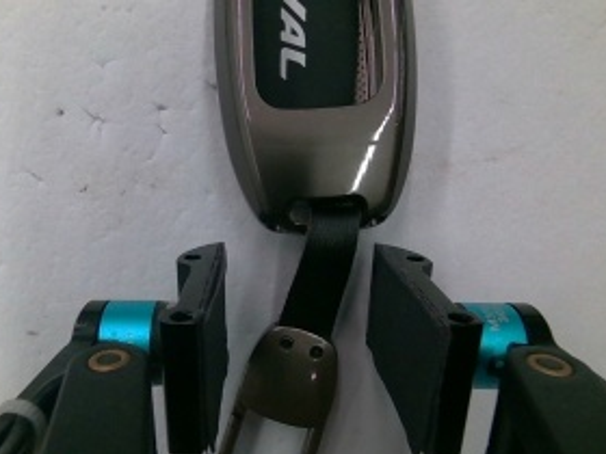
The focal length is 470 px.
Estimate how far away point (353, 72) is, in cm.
9.8
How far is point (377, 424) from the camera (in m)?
0.114
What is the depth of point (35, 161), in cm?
11.9
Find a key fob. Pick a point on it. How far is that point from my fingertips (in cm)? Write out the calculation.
Where the fingertips would meet: at (293, 290), depth: about 11.4 cm
Key fob: at (314, 59), depth: about 9.8 cm
Forward = object depth - fingertip depth = 9.8 - 11.4 = -1.6 cm
Right of the fingertips: about 0.3 cm
Down from the fingertips: about -5.0 cm
Distance = sqrt(forward^2 + right^2 + down^2) = sqrt((-1.6)^2 + 0.3^2 + (-5.0)^2) = 5.3 cm
